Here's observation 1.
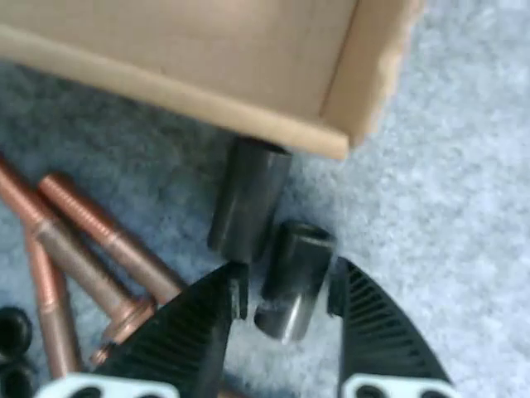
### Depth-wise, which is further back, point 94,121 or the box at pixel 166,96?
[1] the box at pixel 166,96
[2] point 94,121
2

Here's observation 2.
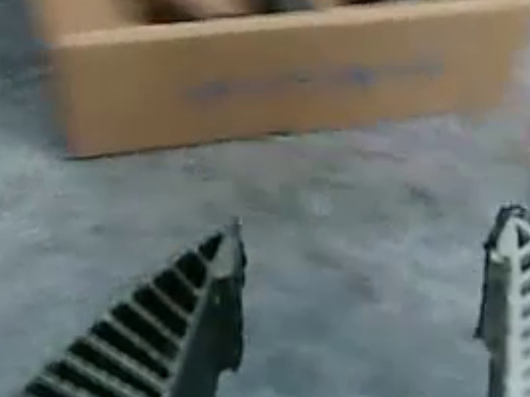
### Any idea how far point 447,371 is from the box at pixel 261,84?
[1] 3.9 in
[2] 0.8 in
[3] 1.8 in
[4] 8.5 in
1

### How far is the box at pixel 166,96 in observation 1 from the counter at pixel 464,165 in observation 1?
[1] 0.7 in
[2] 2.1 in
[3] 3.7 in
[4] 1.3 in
3

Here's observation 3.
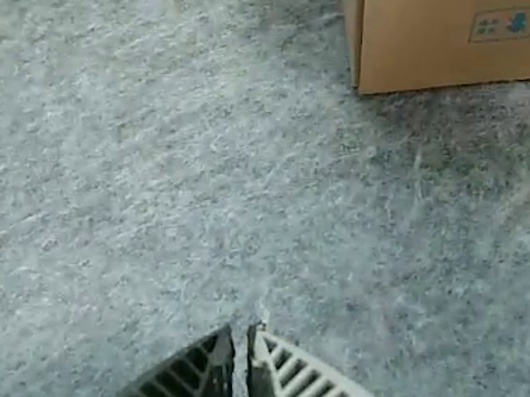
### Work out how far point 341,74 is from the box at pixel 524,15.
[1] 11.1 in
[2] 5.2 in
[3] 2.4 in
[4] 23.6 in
3

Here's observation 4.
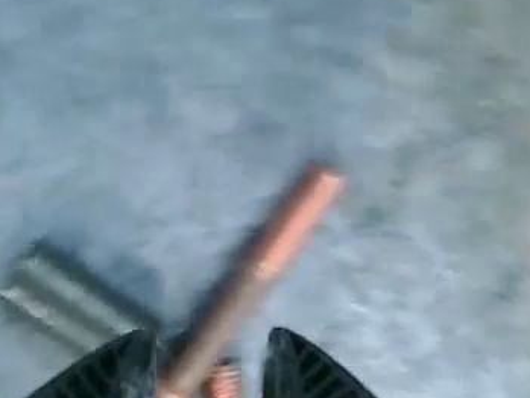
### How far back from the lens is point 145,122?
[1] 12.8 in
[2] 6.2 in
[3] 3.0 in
2

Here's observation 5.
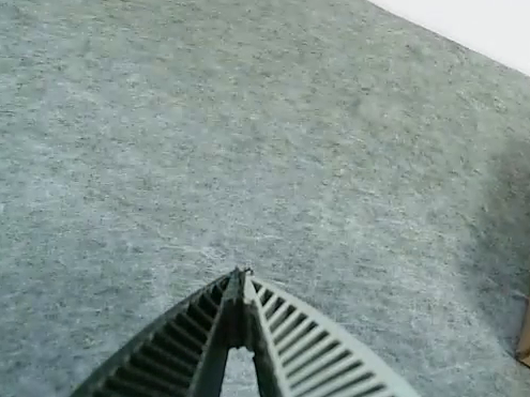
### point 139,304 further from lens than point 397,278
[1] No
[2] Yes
1

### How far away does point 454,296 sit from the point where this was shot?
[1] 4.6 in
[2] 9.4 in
2

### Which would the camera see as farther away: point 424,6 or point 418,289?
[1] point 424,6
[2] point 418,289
1

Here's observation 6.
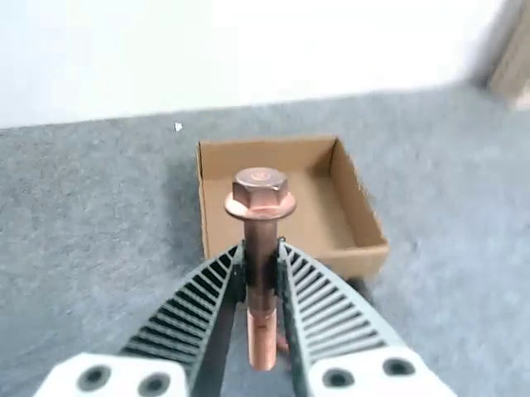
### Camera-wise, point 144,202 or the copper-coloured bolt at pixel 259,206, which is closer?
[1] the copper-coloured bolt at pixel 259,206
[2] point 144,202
1

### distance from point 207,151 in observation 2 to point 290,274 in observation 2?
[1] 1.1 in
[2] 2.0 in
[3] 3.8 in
2

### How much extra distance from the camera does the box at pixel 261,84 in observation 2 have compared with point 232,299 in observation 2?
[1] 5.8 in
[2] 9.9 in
1

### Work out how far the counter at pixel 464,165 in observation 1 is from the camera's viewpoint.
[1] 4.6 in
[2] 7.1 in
1

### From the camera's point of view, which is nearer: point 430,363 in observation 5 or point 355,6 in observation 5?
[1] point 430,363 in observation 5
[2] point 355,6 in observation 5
1

